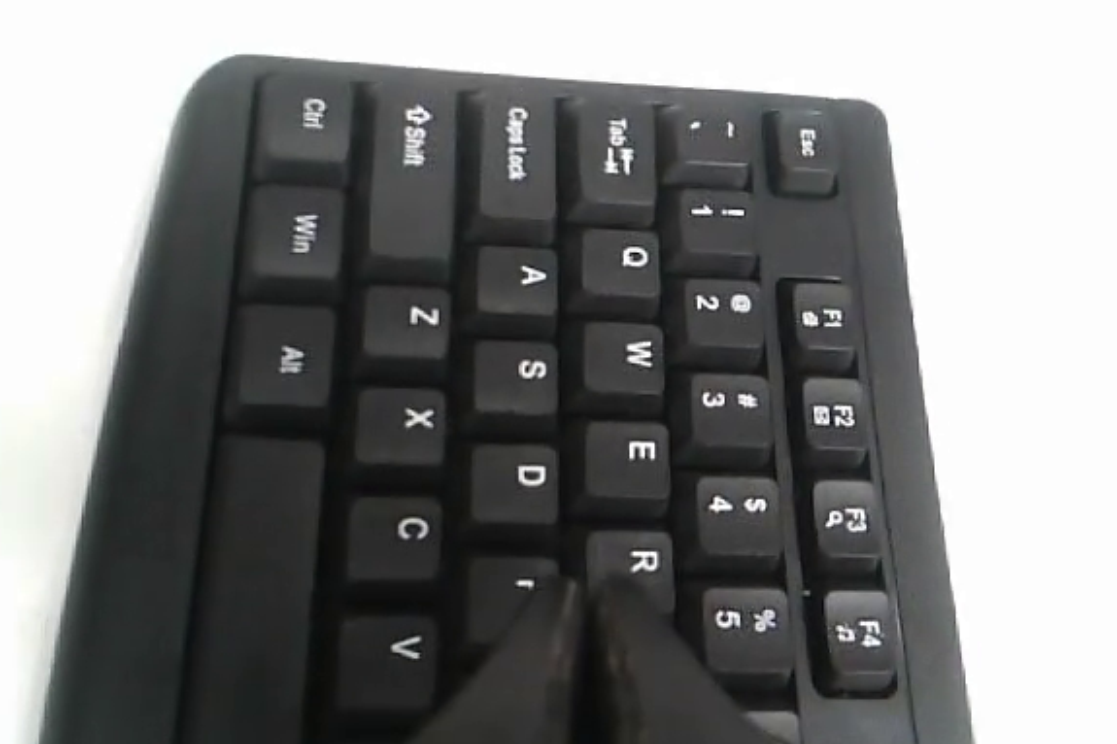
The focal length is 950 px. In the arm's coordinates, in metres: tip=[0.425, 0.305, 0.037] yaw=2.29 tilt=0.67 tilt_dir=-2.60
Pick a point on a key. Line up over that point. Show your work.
Key: at (280, 344)
Spot straight below the gripper: (556, 699)
Gap right in the image ≈ -0.047 m
Gap up in the image ≈ 0.057 m
Image right, in the arm's axes = (cos(yaw), sin(yaw)) = (cos(2.29), sin(2.29)) = (-0.659, 0.752)
Image up, in the arm's axes = (-sin(yaw), cos(yaw)) = (-0.752, -0.659)
Move = gap right * image right + gap up * image up = -0.047 * (-0.659, 0.752) + 0.057 * (-0.752, -0.659) = (-0.012, -0.073) m
New position = tip + move = (0.425, 0.305) + (-0.012, -0.073) = (0.413, 0.232) m
Length of the move = sqrt((-0.012)^2 + (-0.073)^2) = 0.074 m
Lined up before the move (within 0.02 m)? 0.074 >= 0.02, so no
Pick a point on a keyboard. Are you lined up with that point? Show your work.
Keyboard: at (474, 335)
Spot straight below the gripper: (556, 699)
Gap right in the image ≈ -0.015 m
Gap up in the image ≈ 0.062 m
Image right, in the arm's axes = (cos(yaw), sin(yaw)) = (cos(2.29), sin(2.29)) = (-0.659, 0.752)
Image up, in the arm's axes = (-sin(yaw), cos(yaw)) = (-0.752, -0.659)
Move = gap right * image right + gap up * image up = -0.015 * (-0.659, 0.752) + 0.062 * (-0.752, -0.659) = (-0.037, -0.052) m
New position = tip + move = (0.425, 0.305) + (-0.037, -0.052) = (0.388, 0.253) m
Length of the move = sqrt((-0.037)^2 + (-0.052)^2) = 0.064 m
Lined up (within 0.02 m)? 0.064 >= 0.02, so no
